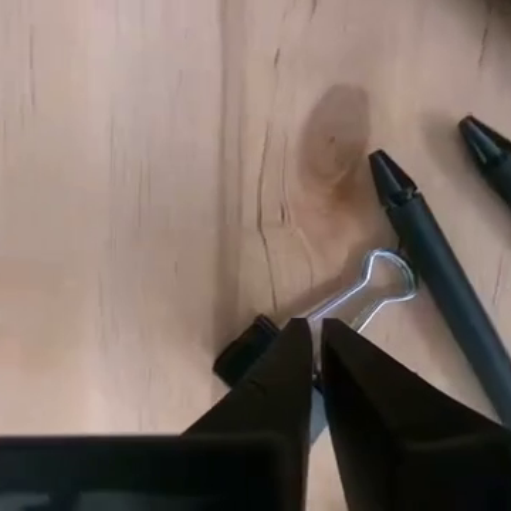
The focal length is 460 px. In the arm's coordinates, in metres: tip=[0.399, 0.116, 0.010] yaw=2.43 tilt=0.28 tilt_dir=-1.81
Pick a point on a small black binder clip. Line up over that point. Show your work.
Small black binder clip: pixel (239, 348)
Going straight down, the gripper lands at: (323, 322)
Gap right in the image: about -0.023 m
Gap up in the image: about -0.008 m
Image right, in the arm's axes = (cos(yaw), sin(yaw)) = (cos(2.43), sin(2.43)) = (-0.757, 0.653)
Image up, in the arm's axes = (-sin(yaw), cos(yaw)) = (-0.653, -0.757)
Move = gap right * image right + gap up * image up = -0.023 * (-0.757, 0.653) + (-0.008) * (-0.653, -0.757) = (0.023, -0.009) m
Goal = tip + move = (0.399, 0.116) + (0.023, -0.009) = (0.422, 0.107) m
Distance to move = sqrt(0.023^2 + (-0.009)^2) = 0.025 m
Lined up before moving (within 0.02 m)? 0.025 >= 0.02, so no
